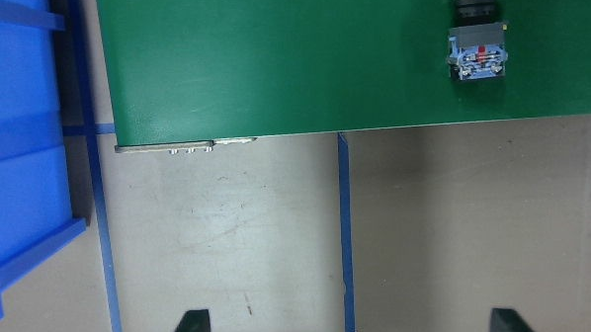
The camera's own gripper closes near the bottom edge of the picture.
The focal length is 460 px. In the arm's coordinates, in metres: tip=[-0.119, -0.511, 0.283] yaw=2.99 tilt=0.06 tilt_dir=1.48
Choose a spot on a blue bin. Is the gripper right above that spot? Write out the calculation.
Blue bin: at (38, 223)
Where the gripper would land: (330, 165)
Gap right in the image ~ -0.247 m
Gap up in the image ~ -0.035 m
Image right, in the arm's axes = (cos(yaw), sin(yaw)) = (cos(2.99), sin(2.99)) = (-0.989, 0.151)
Image up, in the arm's axes = (-sin(yaw), cos(yaw)) = (-0.151, -0.989)
Move = gap right * image right + gap up * image up = -0.247 * (-0.989, 0.151) + (-0.035) * (-0.151, -0.989) = (0.250, -0.003) m
Target = tip + move = (-0.119, -0.511) + (0.250, -0.003) = (0.131, -0.514) m
Distance to move = sqrt(0.250**2 + (-0.003)**2) = 0.250 m
Lined up (within 0.02 m)? 0.250 >= 0.02, so no
